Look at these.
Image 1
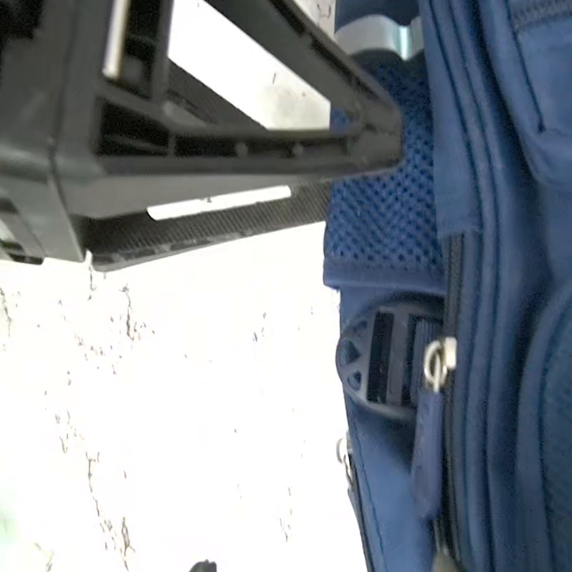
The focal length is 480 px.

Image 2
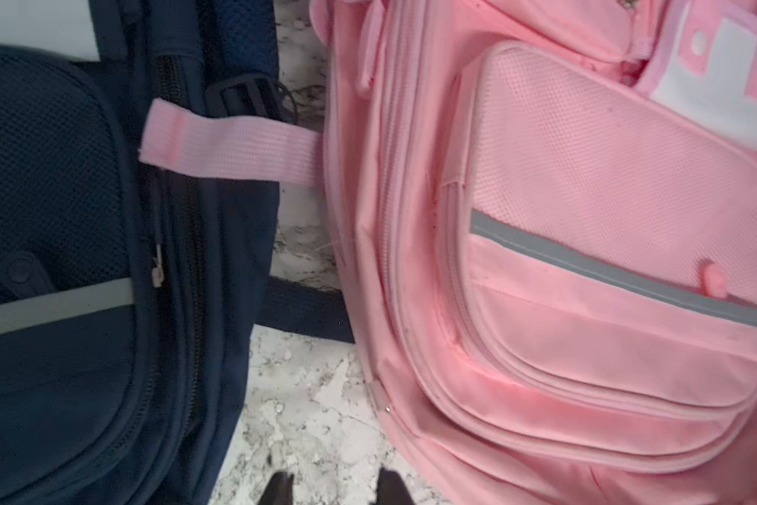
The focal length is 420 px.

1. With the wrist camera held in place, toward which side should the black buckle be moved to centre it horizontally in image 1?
Left
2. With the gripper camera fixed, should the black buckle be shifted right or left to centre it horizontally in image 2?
Right
